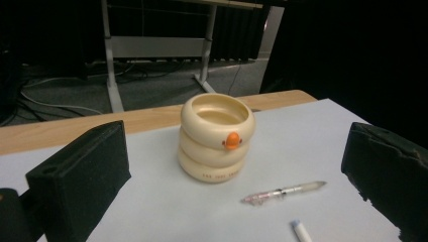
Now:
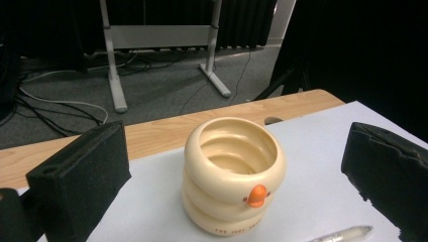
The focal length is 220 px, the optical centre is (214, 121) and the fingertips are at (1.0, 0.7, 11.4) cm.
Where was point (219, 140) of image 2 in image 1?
[207, 112]
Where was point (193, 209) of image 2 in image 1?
[186, 160]
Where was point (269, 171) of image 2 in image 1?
[241, 125]
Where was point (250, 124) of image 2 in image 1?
[230, 99]
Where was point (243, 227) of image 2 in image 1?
[224, 173]
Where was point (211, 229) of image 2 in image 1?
[200, 175]
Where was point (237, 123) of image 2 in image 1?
[220, 99]
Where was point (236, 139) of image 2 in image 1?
[219, 112]
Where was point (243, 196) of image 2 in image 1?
[222, 139]
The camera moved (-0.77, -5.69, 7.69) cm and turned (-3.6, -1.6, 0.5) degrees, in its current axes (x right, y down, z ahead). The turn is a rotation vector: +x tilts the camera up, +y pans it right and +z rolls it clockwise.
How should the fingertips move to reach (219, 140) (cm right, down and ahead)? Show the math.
Match in image 1: (207, 112)
Lens distortion: small
With the camera's turn undone = (207, 112) rotated by (3.6, 1.6, -0.5) degrees = (213, 98)
Parallax in y = 98 − 140 = -42 px
Pixels from centre = 98 − 121 = -23 px
Depth = (focal length × move down − pixels from centre × move ahead) ÷ parallax = (220 × (-5.69) − (-23) × 7.69) ÷ (-42) = (-1251.8 − (-176.87)) ÷ (-42) = -1074.93 ÷ (-42) = 25.6 cm
Right of the camera = (x − centre x) × depth ÷ focal length = (219 − 214) × 25.6 ÷ 220 = 0.6 cm
Down from the camera = (y − centre y) × depth ÷ focal length = (140 − 121) × 25.6 ÷ 220 = 2.2 cm
From the fingertips = (right, down, depth) − fingertips = (0.6, 2.2, 25.6) − (1.0, 0.7, 11.4) = (-0.4, 1.5, 14.2) cm
If I closed now, would that point be between the fingertips? no
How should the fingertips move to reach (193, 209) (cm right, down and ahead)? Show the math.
Match in image 1: (186, 160)
Lens distortion: small
With the camera's turn undone = (186, 160) rotated by (3.6, 1.6, -0.5) degrees = (193, 146)
Parallax in y = 146 − 209 = -63 px
Pixels from centre = 146 − 121 = 25 px
Depth = (focal length × move down − pixels from centre × move ahead) ÷ parallax = (220 × (-5.69) − 25 × 7.69) ÷ (-63) = (-1251.8 − 192.25) ÷ (-63) = -1444.05 ÷ (-63) = 22.9 cm
Right of the camera = (x − centre x) × depth ÷ focal length = (193 − 214) × 22.9 ÷ 220 = -2.2 cm
Down from the camera = (y − centre y) × depth ÷ focal length = (209 − 121) × 22.9 ÷ 220 = 9.2 cm
From the fingertips = (right, down, depth) − fingertips = (-2.2, 9.2, 22.9) − (1.0, 0.7, 11.4) = (-3.2, 8.5, 11.5) cm
If I closed now, would that point be between the fingertips? no
